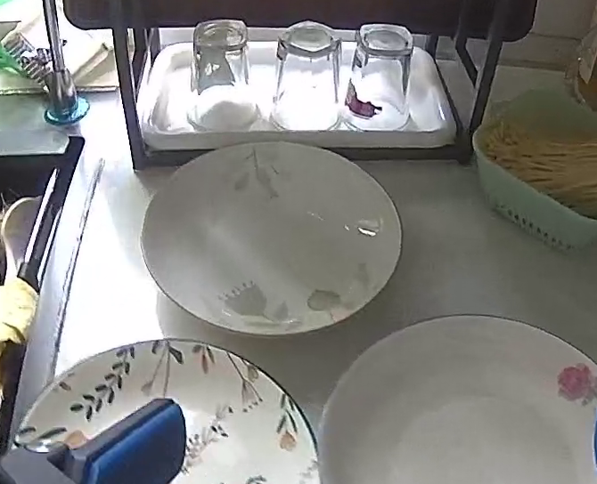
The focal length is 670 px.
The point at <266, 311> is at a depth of 47.0 centimetres.
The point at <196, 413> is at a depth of 41.6 centimetres.
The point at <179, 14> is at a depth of 55.3 centimetres.
